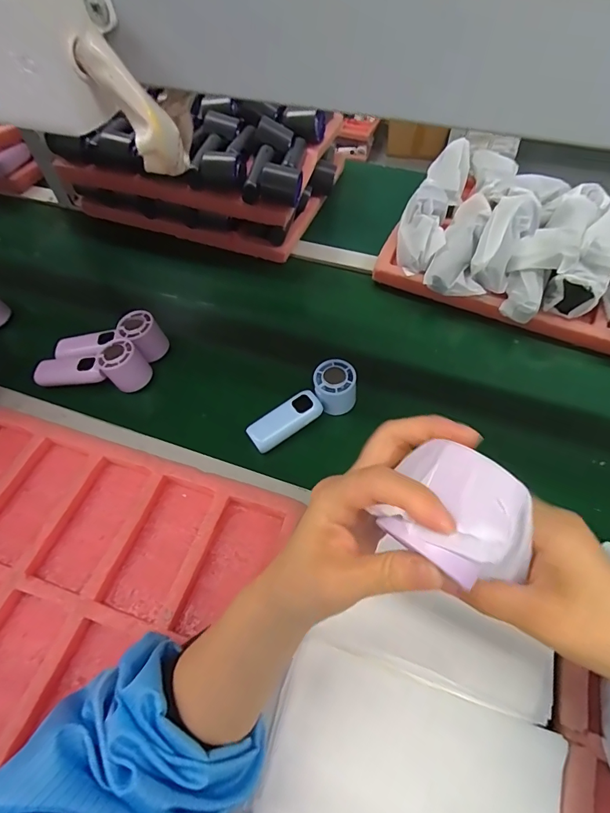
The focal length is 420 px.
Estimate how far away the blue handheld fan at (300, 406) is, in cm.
53.1
